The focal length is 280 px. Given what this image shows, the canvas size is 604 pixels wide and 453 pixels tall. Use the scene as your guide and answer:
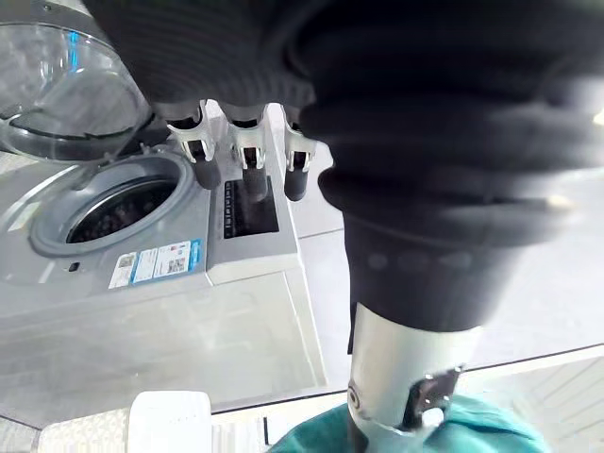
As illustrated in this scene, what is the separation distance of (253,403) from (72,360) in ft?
1.594

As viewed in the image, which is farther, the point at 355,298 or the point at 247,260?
the point at 247,260

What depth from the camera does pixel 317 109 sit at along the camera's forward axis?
64 millimetres

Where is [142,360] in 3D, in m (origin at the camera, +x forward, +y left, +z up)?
(0.541, 0.314, -0.238)

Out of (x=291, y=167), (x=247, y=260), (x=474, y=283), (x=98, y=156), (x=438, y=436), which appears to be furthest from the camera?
(x=98, y=156)

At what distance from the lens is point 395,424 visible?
0.348ft

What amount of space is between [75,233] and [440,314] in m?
0.742

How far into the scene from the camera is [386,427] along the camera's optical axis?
0.108m

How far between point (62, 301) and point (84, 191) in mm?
391

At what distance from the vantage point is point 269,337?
0.547 m

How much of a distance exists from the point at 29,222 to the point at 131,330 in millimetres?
366

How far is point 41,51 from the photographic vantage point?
0.410 meters

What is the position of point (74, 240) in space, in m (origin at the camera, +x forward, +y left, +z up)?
(0.585, 0.481, -0.009)

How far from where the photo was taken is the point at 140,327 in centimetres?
46.7

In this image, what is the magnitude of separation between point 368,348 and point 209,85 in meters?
0.091

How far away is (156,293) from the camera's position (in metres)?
0.416

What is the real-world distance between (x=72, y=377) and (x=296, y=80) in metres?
0.726

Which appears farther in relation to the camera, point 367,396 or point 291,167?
point 291,167

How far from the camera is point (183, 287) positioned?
416 mm

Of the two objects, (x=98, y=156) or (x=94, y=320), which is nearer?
(x=94, y=320)

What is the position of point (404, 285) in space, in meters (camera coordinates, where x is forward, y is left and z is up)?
(0.075, -0.025, -0.013)

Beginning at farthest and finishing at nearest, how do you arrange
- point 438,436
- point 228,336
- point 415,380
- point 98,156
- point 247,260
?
point 98,156
point 228,336
point 247,260
point 438,436
point 415,380

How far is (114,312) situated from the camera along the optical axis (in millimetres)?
434
